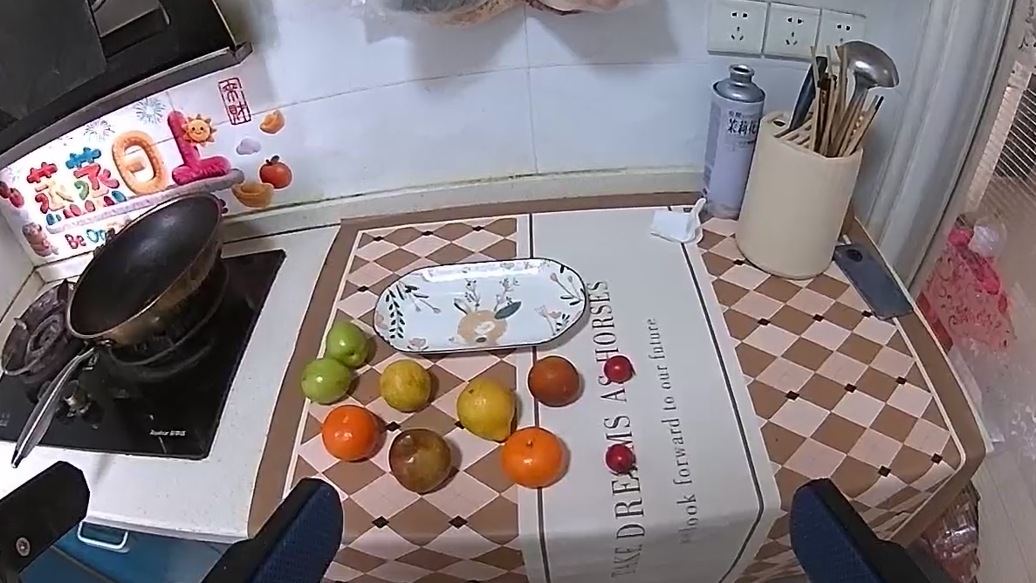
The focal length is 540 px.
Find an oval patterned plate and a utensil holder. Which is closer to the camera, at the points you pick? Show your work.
Oval patterned plate: pixel (508, 305), depth ≈ 70.5 cm
Utensil holder: pixel (799, 190), depth ≈ 63.1 cm
Comparison: 63.1 < 70.5
Closer: utensil holder
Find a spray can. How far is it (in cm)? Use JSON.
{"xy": [736, 104], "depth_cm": 68.8}
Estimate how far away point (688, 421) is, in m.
0.58
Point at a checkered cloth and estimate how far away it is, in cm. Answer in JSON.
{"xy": [847, 407], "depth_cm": 57.8}
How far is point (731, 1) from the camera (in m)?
0.64
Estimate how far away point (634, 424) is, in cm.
58.2
